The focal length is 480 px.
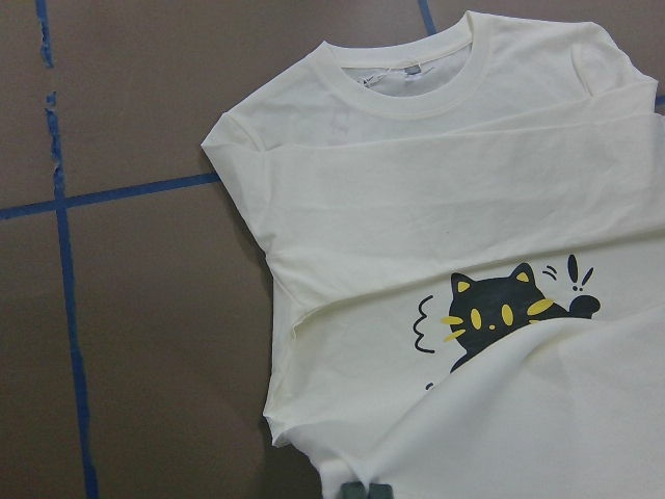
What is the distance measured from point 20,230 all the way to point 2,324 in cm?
8.6

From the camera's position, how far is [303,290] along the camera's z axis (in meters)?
0.443

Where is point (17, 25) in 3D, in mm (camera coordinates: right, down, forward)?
(-322, -231, 489)

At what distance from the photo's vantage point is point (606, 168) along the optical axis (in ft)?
1.643

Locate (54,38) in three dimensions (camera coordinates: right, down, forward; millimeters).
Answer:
(-283, -217, 488)

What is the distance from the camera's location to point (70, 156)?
18.18 inches

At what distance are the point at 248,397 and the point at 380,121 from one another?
297mm

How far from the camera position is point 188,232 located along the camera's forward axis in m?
0.454

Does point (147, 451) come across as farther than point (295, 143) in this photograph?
No

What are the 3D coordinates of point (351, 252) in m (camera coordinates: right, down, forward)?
(0.018, 0.000, 0.458)

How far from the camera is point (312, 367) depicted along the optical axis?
0.432 meters

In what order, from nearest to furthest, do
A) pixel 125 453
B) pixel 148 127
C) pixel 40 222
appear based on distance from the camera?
pixel 125 453
pixel 40 222
pixel 148 127

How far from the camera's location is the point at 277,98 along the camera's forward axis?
0.490m

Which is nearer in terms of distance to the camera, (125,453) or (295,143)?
(125,453)

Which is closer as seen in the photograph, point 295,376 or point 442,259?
point 295,376

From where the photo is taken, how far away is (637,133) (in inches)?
19.98

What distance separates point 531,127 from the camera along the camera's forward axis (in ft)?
1.653

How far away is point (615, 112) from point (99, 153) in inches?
20.85

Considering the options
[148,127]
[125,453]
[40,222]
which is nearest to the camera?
[125,453]

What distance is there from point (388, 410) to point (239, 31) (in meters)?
0.407

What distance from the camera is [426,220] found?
472 millimetres

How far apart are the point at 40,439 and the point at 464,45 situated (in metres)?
0.557

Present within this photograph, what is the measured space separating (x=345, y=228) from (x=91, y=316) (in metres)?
0.243
